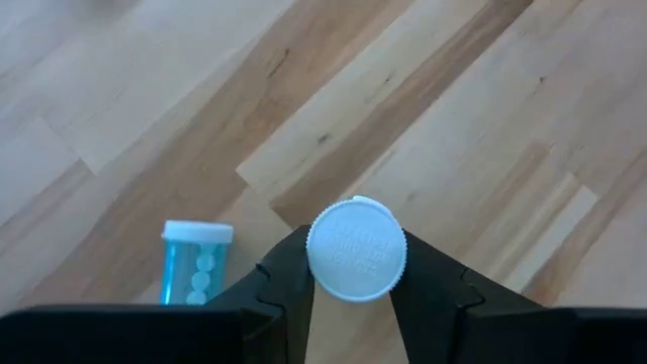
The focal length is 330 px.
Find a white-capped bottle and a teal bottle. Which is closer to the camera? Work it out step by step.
White-capped bottle: pixel (356, 251), depth ~ 8.2 cm
Teal bottle: pixel (195, 265), depth ~ 13.5 cm
Comparison: 8.2 < 13.5
Answer: white-capped bottle
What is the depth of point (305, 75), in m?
0.160
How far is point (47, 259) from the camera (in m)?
0.142
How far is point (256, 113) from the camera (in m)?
0.156
